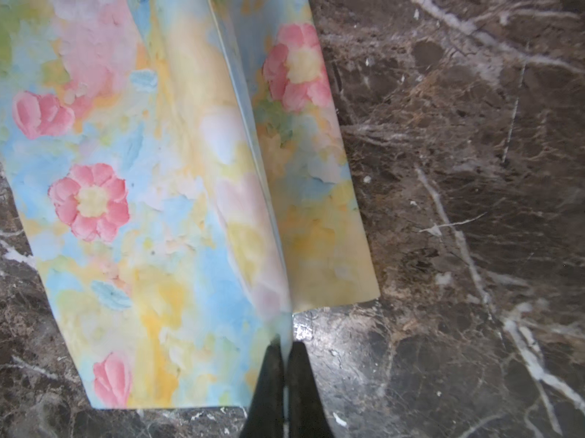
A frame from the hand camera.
From this vantage point, how far off is the point at (345, 265) in cm?
Answer:
14.8cm
Could you estimate how far the point at (199, 360) is from the camera in cm?
Answer:
15.3cm
Depth of the point at (549, 366) from the viewer in cm?
Answer:
13.6cm
What is the distance between the point at (199, 360) and the point at (467, 350), measured point to point in cm?
Answer:
15.9cm
